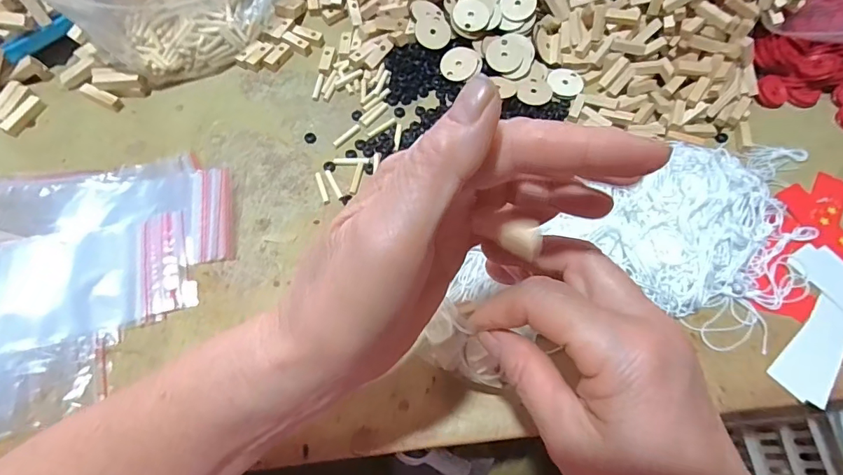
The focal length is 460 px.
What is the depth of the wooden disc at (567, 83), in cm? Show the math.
Opposite edges: (546, 82), (584, 82)
Physical size ≈ 3.6 cm
Size in pixels = 584 - 546 = 38 px
Distance = focal length · physical size / size in pixels = 460 · 3.6 / 38 = 43.6 cm
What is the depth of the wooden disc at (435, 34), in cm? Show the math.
Opposite edges: (414, 32), (451, 32)
Physical size ≈ 3.6 cm
Size in pixels = 451 - 414 = 37 px
Distance = focal length · physical size / size in pixels = 460 · 3.6 / 37 = 44.8 cm
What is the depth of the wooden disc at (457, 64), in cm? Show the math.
Opposite edges: (439, 64), (480, 64)
Physical size ≈ 3.8 cm
Size in pixels = 480 - 439 = 41 px
Distance = focal length · physical size / size in pixels = 460 · 3.8 / 41 = 42.6 cm
